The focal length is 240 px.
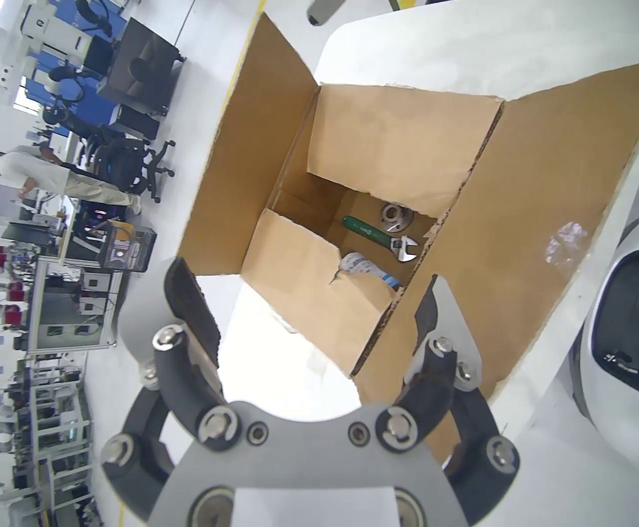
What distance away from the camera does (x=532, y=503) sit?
665mm

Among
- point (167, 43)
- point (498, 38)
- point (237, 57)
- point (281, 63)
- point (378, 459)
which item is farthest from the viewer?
point (167, 43)

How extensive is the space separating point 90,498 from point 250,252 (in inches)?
212.60

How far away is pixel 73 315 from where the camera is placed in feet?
8.379

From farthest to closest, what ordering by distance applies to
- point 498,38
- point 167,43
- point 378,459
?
point 167,43 → point 498,38 → point 378,459

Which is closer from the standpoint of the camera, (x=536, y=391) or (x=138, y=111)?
(x=536, y=391)

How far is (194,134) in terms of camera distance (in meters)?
2.231

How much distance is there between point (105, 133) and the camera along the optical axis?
220.4cm

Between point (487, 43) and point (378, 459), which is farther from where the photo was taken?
point (487, 43)

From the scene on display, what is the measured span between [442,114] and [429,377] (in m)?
0.265

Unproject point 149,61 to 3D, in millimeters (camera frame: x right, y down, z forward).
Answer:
(-1783, -2245, 2415)

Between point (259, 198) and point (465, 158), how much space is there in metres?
0.259

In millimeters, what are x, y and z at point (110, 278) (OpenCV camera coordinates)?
(-2300, 148, 2628)

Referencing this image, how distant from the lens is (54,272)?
2.673m

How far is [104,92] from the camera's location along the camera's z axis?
8.115 ft

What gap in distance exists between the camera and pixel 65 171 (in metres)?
2.304

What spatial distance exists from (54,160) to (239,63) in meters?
2.349

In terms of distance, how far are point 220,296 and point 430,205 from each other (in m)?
1.677

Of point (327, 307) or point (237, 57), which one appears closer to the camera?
point (327, 307)

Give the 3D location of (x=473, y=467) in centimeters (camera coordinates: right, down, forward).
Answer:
(4.5, 5.6, 6.1)

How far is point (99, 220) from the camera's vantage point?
114.64 inches

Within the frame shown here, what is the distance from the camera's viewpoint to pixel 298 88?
306mm

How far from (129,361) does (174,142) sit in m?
2.411
